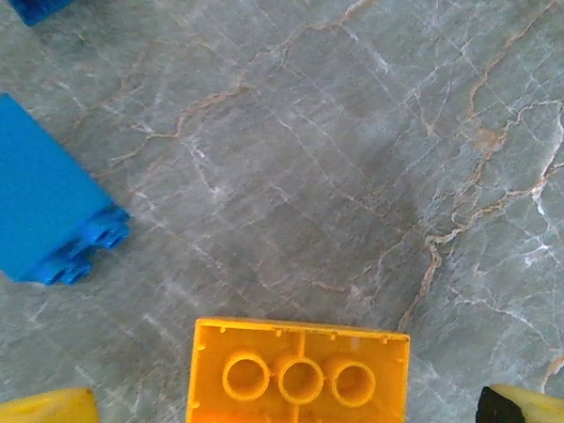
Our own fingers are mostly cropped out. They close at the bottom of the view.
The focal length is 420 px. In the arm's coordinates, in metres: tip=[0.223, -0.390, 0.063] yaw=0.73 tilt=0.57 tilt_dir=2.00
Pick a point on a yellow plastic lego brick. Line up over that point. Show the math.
Yellow plastic lego brick: at (267, 379)
Spot straight below the gripper: (264, 382)
Offset right in the picture ≈ 0.001 m
Offset up in the picture ≈ 0.001 m
Picture right, in the arm's axes = (cos(yaw), sin(yaw)) = (cos(0.73), sin(0.73)) = (0.745, 0.667)
Picture up, in the arm's axes = (-sin(yaw), cos(yaw)) = (-0.667, 0.745)
Move = offset right × picture right + offset up × picture up = 0.001 × (0.745, 0.667) + 0.001 × (-0.667, 0.745) = (0.000, 0.001) m
Target = tip + move = (0.223, -0.390) + (0.000, 0.001) = (0.223, -0.389) m
Distance to move = √(0.000² + 0.001²) = 0.001 m
Lined up already (within 0.02 m)? 0.001 < 0.02, so yes
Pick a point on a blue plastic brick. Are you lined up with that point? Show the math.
Blue plastic brick: at (26, 203)
Spot straight below the gripper: (264, 382)
Offset right in the picture ≈ -0.062 m
Offset up in the picture ≈ 0.050 m
Picture right, in the arm's axes = (cos(yaw), sin(yaw)) = (cos(0.73), sin(0.73)) = (0.745, 0.667)
Picture up, in the arm's axes = (-sin(yaw), cos(yaw)) = (-0.667, 0.745)
Move = offset right × picture right + offset up × picture up = -0.062 × (0.745, 0.667) + 0.050 × (-0.667, 0.745) = (-0.080, -0.004) m
Target = tip + move = (0.223, -0.390) + (-0.080, -0.004) = (0.143, -0.394) m
Distance to move = √((-0.080)² + (-0.004)²) = 0.080 m
Lined up (within 0.02 m)? 0.080 ≥ 0.02, so no
